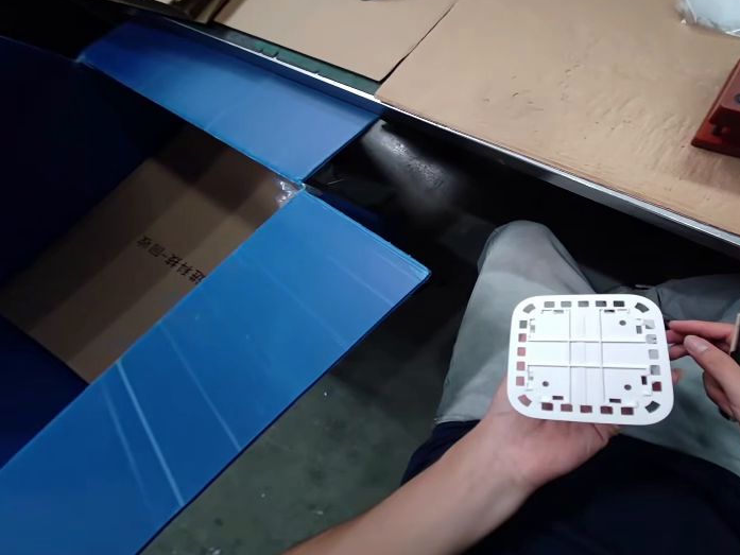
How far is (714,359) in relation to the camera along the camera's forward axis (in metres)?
0.166

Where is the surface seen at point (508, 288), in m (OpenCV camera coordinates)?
(0.169, 0.023, 0.431)

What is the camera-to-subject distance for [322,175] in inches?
49.42

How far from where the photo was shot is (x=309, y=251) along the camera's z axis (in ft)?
1.332

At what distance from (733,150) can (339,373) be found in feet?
3.794

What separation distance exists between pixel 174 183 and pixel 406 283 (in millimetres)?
640

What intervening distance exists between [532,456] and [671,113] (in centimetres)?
37.8

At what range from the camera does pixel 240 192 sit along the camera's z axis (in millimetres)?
717

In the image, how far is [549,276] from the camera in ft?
1.428

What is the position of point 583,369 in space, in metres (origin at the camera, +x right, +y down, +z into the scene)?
(0.104, 0.067, 0.157)

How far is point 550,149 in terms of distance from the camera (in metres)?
0.273

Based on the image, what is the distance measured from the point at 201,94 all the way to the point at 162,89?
61mm

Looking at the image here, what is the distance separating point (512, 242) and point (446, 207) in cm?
60.5

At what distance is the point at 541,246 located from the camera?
47.7 centimetres

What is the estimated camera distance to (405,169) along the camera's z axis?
1.120m

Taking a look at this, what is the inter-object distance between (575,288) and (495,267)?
0.406 ft

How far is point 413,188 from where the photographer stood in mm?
1105

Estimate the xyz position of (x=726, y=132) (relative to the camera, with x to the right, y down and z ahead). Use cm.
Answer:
(27.1, -15.8, 17.8)
